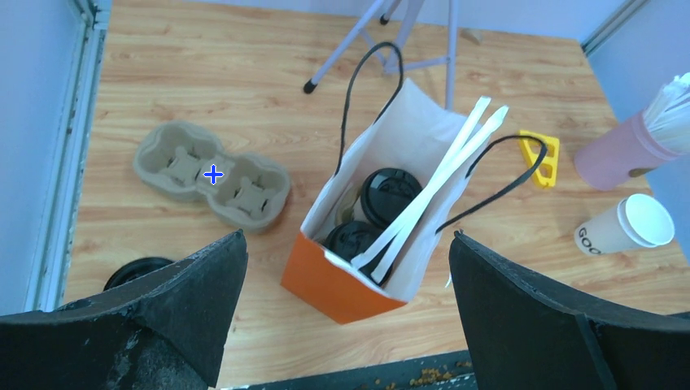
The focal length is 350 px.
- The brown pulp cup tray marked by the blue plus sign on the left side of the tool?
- Yes.
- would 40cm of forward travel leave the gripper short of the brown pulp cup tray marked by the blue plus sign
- No.
